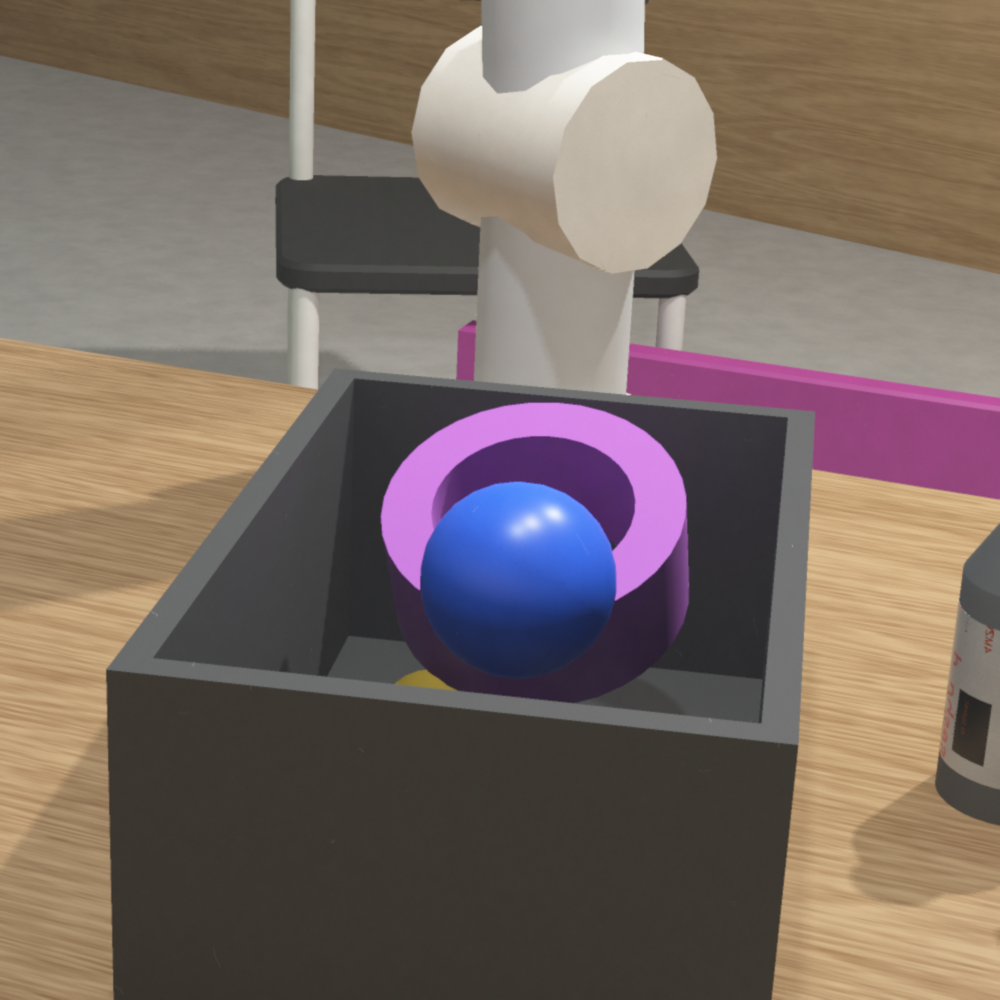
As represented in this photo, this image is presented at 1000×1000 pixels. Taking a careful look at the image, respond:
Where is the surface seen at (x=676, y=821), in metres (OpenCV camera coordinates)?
(0.050, 0.092, 0.616)

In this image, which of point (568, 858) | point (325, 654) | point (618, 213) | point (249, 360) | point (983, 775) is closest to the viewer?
point (568, 858)

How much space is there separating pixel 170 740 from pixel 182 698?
15mm

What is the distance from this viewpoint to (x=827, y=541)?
42.20 inches

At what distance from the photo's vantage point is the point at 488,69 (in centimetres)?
104.1

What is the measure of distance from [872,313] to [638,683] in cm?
299.5

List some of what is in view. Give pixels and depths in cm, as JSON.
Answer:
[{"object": "ball", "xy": [518, 580], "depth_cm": 70.0}]

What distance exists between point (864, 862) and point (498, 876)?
0.657 ft

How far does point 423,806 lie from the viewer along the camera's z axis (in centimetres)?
62.7

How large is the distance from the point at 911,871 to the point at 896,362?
283.1cm

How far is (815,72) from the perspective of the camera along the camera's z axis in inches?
167.44

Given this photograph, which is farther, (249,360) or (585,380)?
(249,360)

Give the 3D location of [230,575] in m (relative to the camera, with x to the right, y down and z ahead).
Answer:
(-0.090, 0.025, 0.718)

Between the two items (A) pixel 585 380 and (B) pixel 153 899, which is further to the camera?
(A) pixel 585 380

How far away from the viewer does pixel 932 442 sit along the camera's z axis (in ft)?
6.85

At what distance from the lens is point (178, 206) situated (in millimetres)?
4321

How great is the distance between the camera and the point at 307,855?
2.095ft

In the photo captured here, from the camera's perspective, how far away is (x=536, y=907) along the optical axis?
0.63 meters
